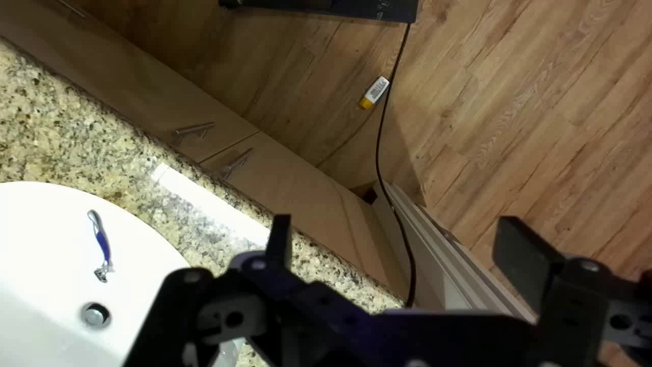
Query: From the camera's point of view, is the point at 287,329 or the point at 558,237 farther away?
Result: Comparing how far the point at 558,237 and the point at 287,329 are from the camera, the farther is the point at 558,237.
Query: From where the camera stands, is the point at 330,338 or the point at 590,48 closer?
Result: The point at 330,338 and the point at 590,48 differ in depth, and the closer of them is the point at 330,338.
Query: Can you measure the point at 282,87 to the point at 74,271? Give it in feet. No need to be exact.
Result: The point at 282,87 and the point at 74,271 are 3 feet apart.
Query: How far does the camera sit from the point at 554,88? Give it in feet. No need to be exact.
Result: From the lens, the point at 554,88 is about 4 feet away.
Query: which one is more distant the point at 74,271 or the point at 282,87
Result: Comparing the point at 74,271 with the point at 282,87, the object at greater depth is the point at 282,87.
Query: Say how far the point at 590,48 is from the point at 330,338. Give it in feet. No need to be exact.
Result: As the crow flies, the point at 590,48 to the point at 330,338 is 5 feet.
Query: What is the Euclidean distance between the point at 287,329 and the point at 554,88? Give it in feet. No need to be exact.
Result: Taking depth into account, the point at 287,329 and the point at 554,88 are 5 feet apart.
